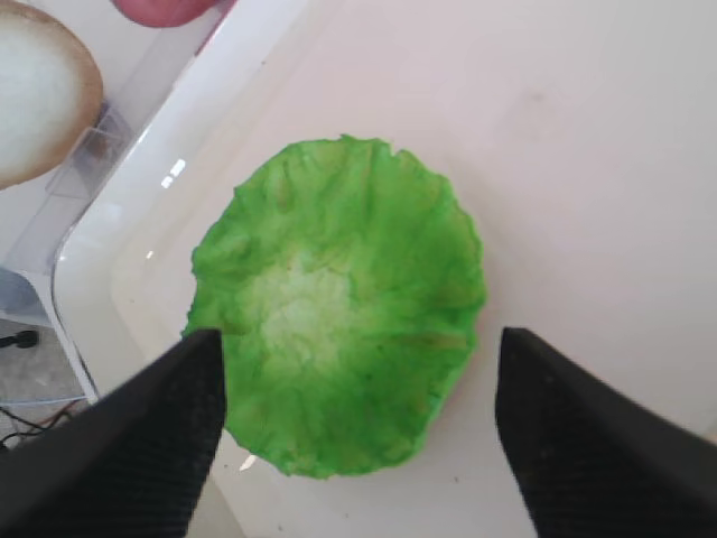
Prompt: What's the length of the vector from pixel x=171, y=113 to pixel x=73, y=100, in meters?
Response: roughly 0.066 meters

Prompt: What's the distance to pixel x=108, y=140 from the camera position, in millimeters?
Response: roughly 277 millimeters

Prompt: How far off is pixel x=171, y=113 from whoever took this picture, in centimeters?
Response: roughly 24.9 centimeters

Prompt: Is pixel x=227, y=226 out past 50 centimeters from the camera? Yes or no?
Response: no

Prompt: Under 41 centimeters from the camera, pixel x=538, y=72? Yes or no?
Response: yes

